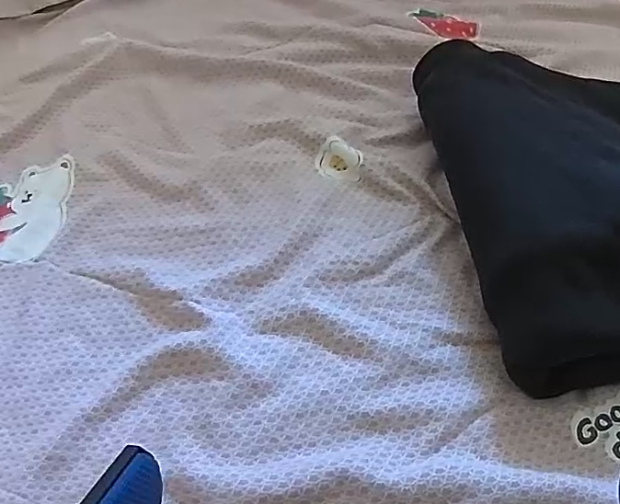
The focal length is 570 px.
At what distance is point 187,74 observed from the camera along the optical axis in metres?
0.419

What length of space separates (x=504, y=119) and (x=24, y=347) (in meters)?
0.283

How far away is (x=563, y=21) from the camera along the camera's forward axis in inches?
19.68

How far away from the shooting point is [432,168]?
1.144 ft

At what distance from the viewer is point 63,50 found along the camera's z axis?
454 millimetres

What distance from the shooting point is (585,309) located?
0.739ft

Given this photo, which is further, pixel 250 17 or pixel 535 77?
pixel 250 17

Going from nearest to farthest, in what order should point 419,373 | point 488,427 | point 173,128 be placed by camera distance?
point 488,427 < point 419,373 < point 173,128

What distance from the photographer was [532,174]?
265mm

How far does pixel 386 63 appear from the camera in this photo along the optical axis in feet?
1.418

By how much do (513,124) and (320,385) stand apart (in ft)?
0.577

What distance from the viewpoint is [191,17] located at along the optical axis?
48.7 centimetres

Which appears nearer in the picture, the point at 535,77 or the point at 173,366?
the point at 173,366

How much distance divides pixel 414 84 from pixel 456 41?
0.044 m

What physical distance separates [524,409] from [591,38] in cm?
42.0

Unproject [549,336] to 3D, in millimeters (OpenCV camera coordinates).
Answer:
(101, 35, 223)

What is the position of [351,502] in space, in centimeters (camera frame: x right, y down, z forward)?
(1.4, 9.5, 20.1)

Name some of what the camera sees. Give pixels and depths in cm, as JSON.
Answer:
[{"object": "mauve cartoon-print cover", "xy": [247, 284], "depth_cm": 28.3}]
